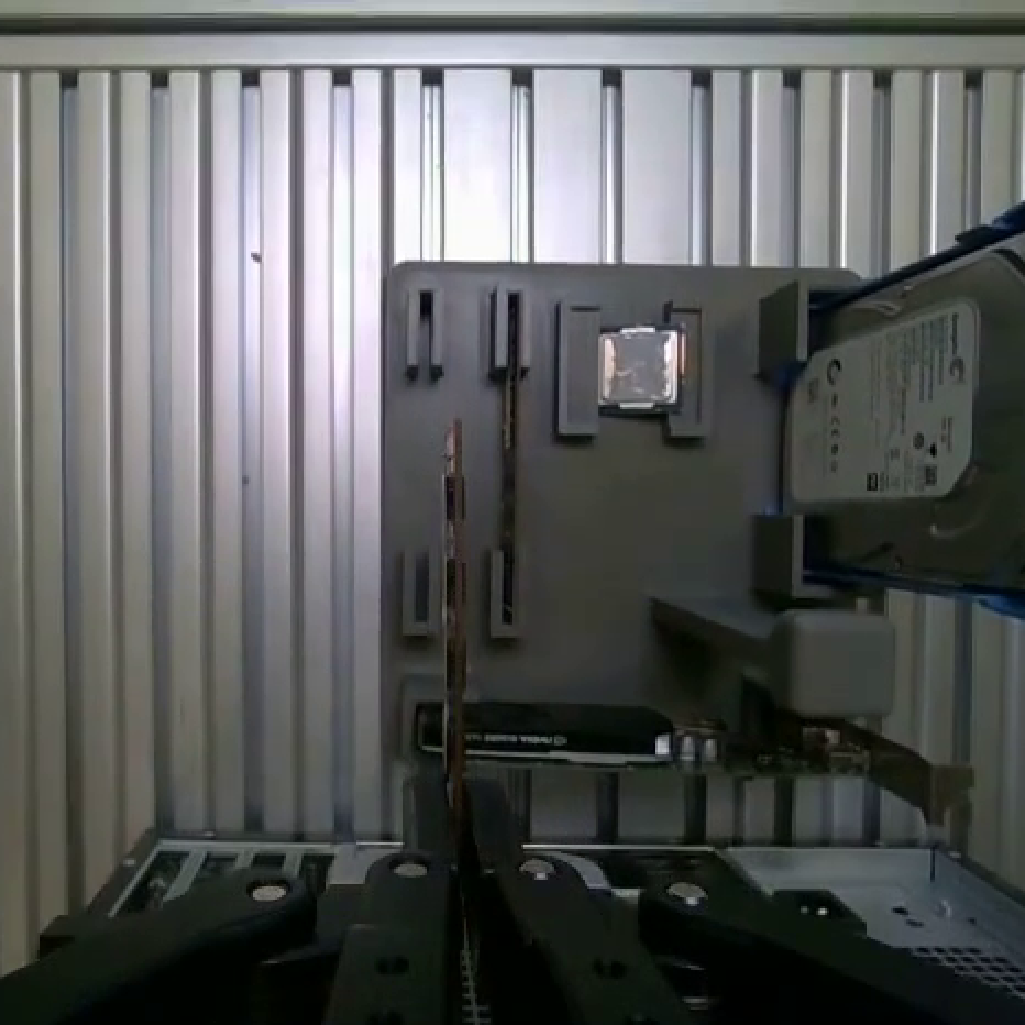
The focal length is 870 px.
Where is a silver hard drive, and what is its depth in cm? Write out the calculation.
Position in the image: (922, 427)
Opposite edges: (929, 582), (942, 268)
Apparent size = sqrt((942 - 929)^2 + (582 - 268)^2) = 314 px
Actual size: about 9.8 cm
Distance from the camera = focal length * actual size / apparent size = 870 * 9.8 / 314 = 27.2 cm
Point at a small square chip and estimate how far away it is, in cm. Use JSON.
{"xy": [638, 368], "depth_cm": 36.3}
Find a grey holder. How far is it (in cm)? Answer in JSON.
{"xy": [570, 548], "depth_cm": 37.4}
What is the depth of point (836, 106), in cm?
37.7
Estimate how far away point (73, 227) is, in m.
0.38
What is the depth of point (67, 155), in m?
0.38
